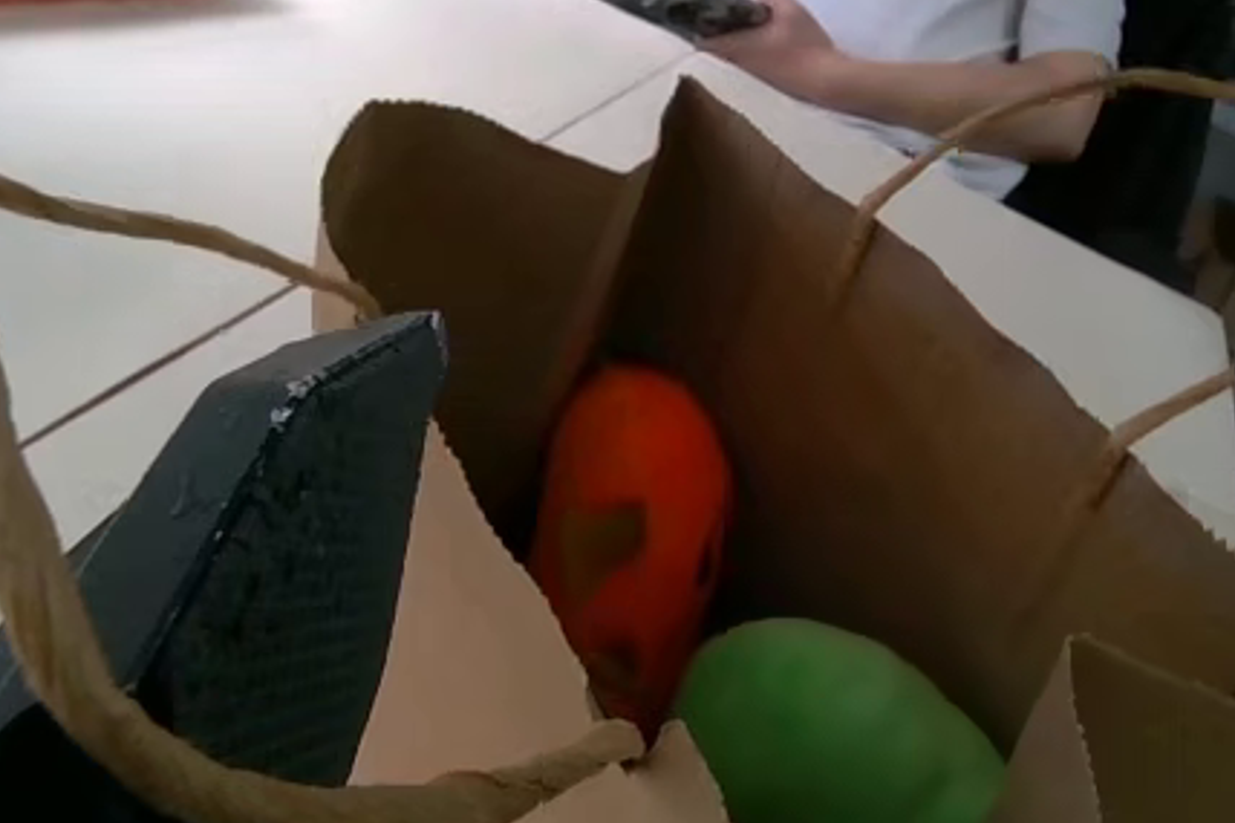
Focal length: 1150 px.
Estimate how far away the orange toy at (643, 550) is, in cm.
25.8
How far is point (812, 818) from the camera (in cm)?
20.6
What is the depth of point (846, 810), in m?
0.205
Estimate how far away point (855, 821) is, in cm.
20.4
